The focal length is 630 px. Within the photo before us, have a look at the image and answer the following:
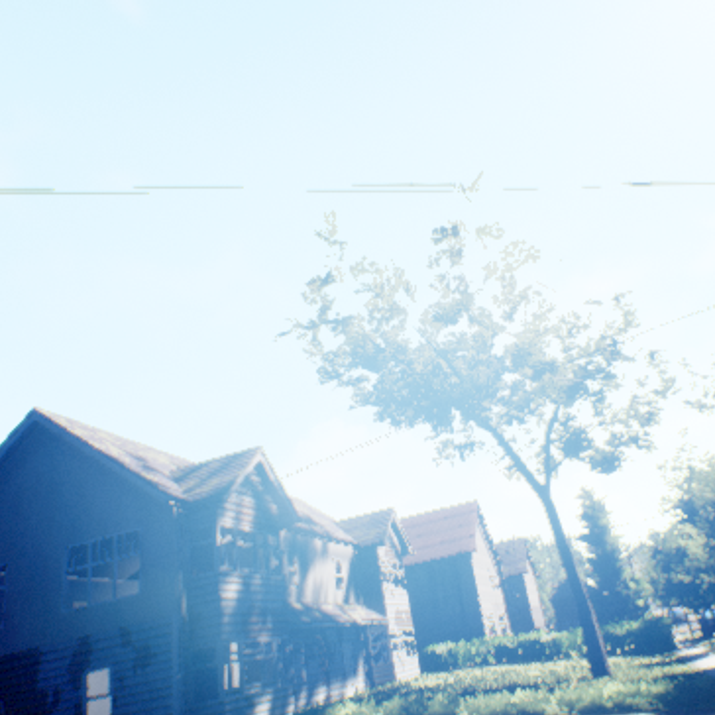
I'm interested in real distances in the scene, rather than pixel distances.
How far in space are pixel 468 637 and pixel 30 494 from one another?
1196 inches

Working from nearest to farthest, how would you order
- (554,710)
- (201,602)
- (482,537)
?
(554,710)
(201,602)
(482,537)

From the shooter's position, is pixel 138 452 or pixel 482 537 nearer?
pixel 138 452

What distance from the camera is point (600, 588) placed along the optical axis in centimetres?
6006

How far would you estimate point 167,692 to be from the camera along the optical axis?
61.1ft

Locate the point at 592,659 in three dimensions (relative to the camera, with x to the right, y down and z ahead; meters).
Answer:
(9.52, 12.17, 24.28)

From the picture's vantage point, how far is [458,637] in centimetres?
4245

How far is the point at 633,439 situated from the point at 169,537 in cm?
1989

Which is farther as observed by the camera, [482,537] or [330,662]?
[482,537]

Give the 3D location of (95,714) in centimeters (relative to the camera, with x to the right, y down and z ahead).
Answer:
(-1093, 1529, 2859)

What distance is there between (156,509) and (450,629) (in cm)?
2895

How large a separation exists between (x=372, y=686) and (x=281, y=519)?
12172mm

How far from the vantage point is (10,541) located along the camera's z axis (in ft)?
74.4

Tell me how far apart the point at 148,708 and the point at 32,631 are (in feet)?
16.3

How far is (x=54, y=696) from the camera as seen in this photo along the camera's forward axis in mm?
19917

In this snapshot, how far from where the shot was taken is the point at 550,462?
31289 millimetres

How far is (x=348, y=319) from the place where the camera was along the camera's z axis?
3030 cm

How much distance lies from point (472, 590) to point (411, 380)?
22.8 metres

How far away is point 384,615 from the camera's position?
106 ft

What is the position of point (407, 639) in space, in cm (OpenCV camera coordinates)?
(293, 1543, 3422)

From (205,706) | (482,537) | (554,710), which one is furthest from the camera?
(482,537)

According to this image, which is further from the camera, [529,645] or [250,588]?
[529,645]

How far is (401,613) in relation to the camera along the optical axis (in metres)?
34.3
